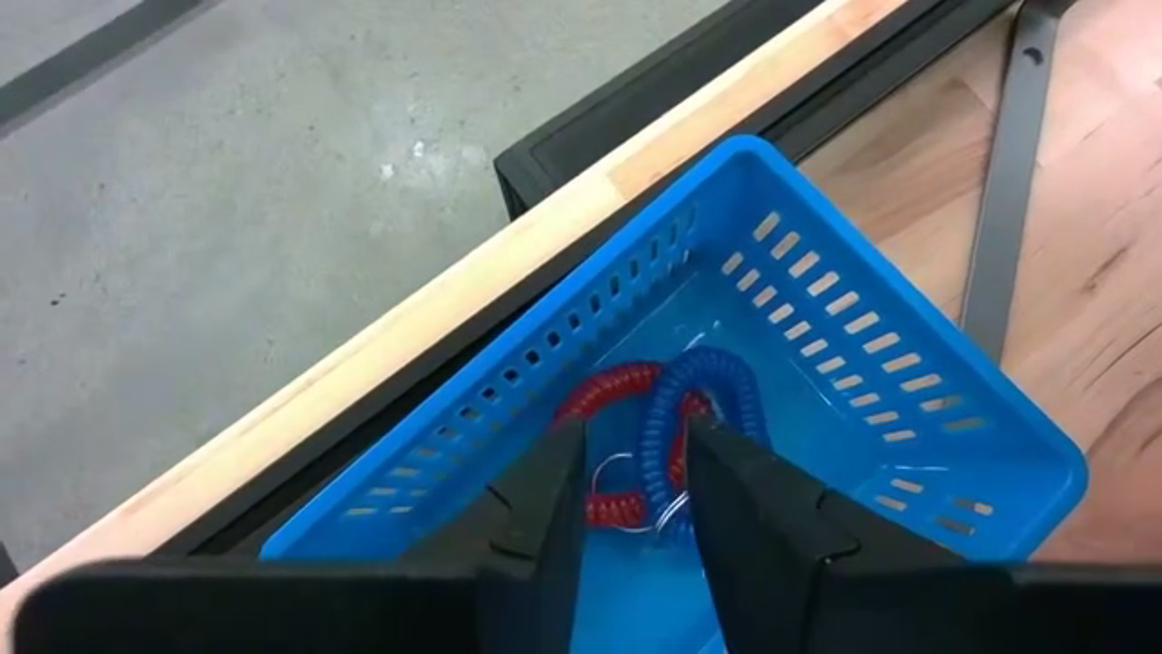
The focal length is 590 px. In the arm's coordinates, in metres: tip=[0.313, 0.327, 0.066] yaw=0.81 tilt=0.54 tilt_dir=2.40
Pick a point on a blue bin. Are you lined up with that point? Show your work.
Blue bin: pixel (739, 271)
Spot straight below the gripper: (623, 439)
Gap right in the image ≈ 0.037 m
Gap up in the image ≈ 0.050 m
Image right, in the arm's axes = (cos(yaw), sin(yaw)) = (cos(0.81), sin(0.81)) = (0.689, 0.724)
Image up, in the arm's axes = (-sin(yaw), cos(yaw)) = (-0.724, 0.689)
Move = gap right × image right + gap up × image up = 0.037 × (0.689, 0.724) + 0.050 × (-0.724, 0.689) = (-0.011, 0.061) m
Target = tip + move = (0.313, 0.327) + (-0.011, 0.061) = (0.302, 0.388) m
Distance to move = √((-0.011)² + 0.061²) = 0.062 m
Lined up (within 0.02 m)? 0.062 ≥ 0.02, so no
